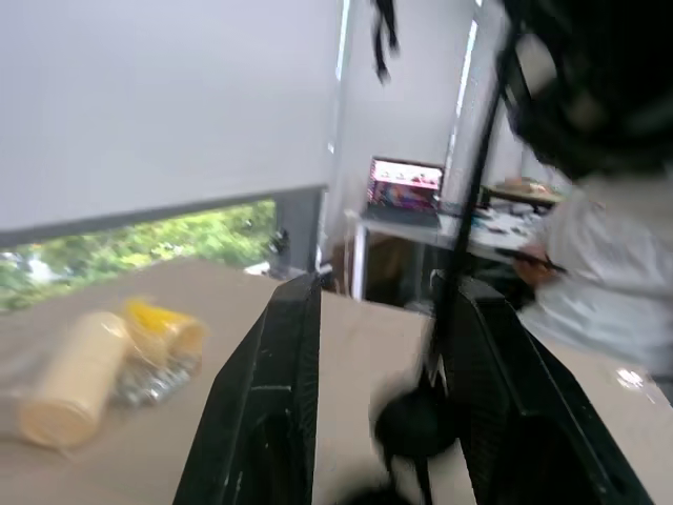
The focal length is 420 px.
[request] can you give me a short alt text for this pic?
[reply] a black gripper over a tan table in a bright room with an open laptop in the background.
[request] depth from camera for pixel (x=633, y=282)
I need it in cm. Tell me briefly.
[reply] Pixel (x=633, y=282) lies at roughly 90.1 cm from the camera.
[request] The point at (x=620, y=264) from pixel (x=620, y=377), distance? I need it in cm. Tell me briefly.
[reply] From the point at (x=620, y=264) to pixel (x=620, y=377) it is 43.3 cm.
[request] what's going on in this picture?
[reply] two black gripper jaws reach over a tan surface with a blurry pale cylinder and a yellowish item on the left, while a laptop sits open on a white desk behind and someone in a light top is at the right.
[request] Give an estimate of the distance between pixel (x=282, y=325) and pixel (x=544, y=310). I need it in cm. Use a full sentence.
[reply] A straight line from pixel (x=282, y=325) to pixel (x=544, y=310) would be 102.7 cm long.
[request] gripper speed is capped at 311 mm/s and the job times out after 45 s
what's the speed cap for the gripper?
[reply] the gripper speed is capped at 311 mm/s.
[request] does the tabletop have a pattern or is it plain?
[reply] it looks plain, just a smooth tan surface with no clear pattern.
